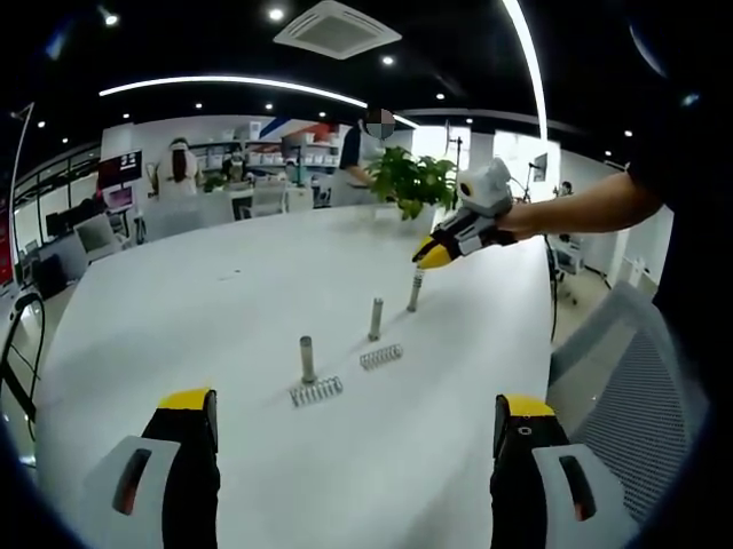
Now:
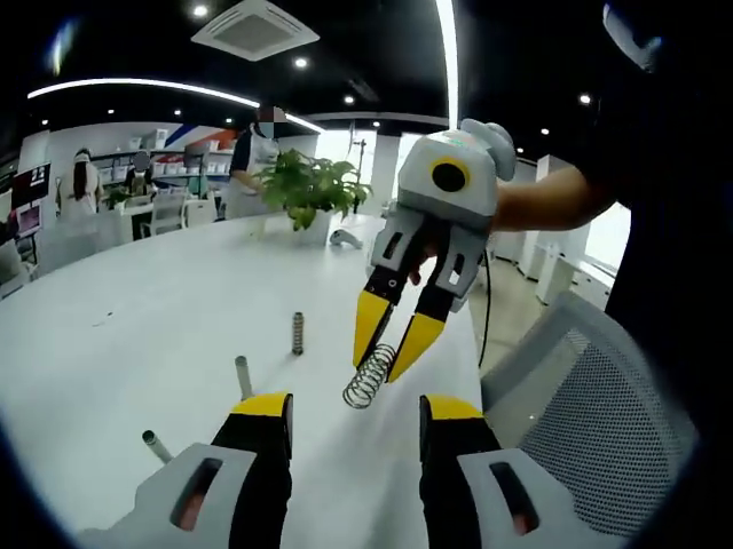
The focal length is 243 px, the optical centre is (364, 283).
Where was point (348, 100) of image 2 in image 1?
[439, 96]
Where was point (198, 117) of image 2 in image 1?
[290, 111]
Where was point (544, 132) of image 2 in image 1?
[628, 134]
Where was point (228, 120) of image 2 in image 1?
[321, 114]
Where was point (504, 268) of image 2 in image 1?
[592, 278]
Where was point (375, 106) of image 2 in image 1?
[465, 103]
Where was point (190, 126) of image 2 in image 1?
[283, 119]
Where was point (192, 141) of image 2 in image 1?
[288, 133]
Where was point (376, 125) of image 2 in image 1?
[469, 122]
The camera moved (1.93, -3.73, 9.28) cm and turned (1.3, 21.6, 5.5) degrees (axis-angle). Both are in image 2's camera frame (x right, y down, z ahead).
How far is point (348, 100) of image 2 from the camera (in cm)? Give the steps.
In image 1: (439, 96)
Lens distortion: too large to triangulate
Depth ~ 385.7 cm
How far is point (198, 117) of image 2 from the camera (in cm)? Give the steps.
In image 1: (290, 111)
Lens distortion: too large to triangulate
Depth ~ 317.2 cm
